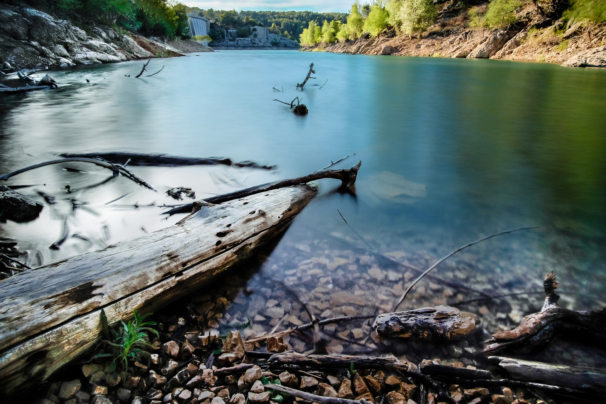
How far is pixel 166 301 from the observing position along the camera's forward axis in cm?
224

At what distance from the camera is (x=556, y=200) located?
4532mm

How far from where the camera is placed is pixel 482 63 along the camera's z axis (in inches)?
1260

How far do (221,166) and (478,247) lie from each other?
4210mm

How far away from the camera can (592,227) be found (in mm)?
3729

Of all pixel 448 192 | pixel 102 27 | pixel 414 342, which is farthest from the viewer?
pixel 102 27

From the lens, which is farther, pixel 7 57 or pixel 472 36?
pixel 472 36

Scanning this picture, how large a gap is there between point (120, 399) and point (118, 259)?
880 mm

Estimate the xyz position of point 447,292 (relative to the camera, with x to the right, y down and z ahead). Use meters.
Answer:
(1.29, 0.80, 2.65)

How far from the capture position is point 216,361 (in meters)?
1.93

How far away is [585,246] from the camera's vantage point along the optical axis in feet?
10.8

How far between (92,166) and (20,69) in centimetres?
2072

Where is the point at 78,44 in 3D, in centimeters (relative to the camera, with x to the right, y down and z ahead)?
(-1955, -1369, 2585)

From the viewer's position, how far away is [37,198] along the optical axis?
3.91 metres

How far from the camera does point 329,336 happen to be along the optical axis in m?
2.22

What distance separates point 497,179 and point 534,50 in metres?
38.8

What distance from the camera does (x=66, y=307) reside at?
5.57 feet

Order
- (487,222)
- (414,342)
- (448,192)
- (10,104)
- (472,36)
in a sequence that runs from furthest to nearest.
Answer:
(472,36) → (10,104) → (448,192) → (487,222) → (414,342)

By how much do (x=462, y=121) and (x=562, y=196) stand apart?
6.00 meters

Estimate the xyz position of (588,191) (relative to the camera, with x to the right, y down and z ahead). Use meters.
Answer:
(4.64, -0.17, 4.81)

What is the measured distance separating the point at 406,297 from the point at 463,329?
1.66 feet
